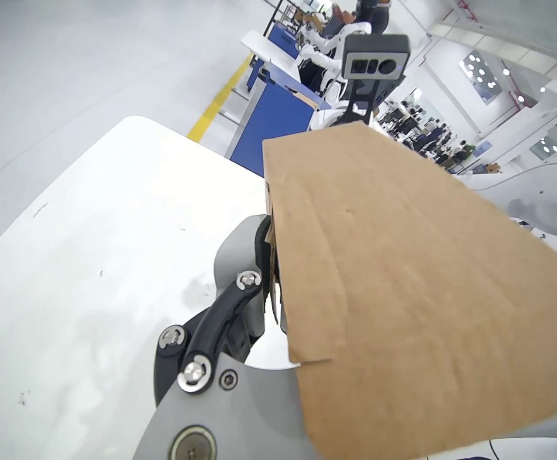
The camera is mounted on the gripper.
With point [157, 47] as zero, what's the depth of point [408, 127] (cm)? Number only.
322
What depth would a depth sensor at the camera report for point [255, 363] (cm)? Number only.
37
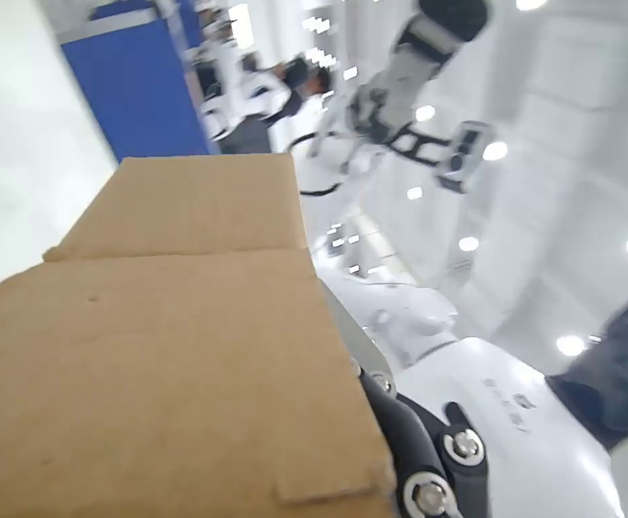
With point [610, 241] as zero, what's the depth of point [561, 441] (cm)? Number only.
-390
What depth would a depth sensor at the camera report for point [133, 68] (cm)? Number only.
90
